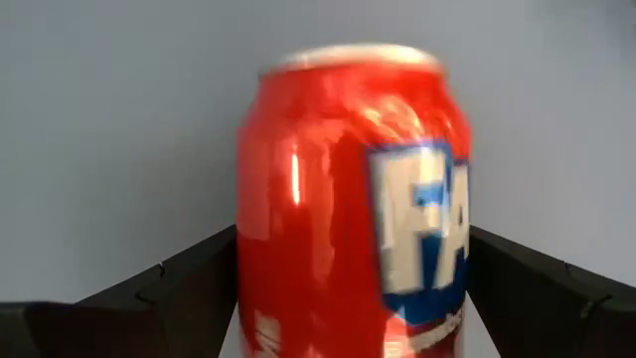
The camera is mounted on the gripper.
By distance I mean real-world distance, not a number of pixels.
- d(the spot at column 149, row 265, the spot at column 434, row 324): 4.1 inches
- distance from camera to the spot at column 149, row 265: 4.8 inches
- the spot at column 181, row 70 distance to camera: 4.8 inches
- larger camera distance the spot at column 162, row 46 or the spot at column 260, row 331: The spot at column 162, row 46
- the spot at column 79, row 40 range from camera: 4.4 inches
- the spot at column 397, row 233 depth: 2.8 inches
- distance camera to the spot at column 434, row 324: 3.0 inches
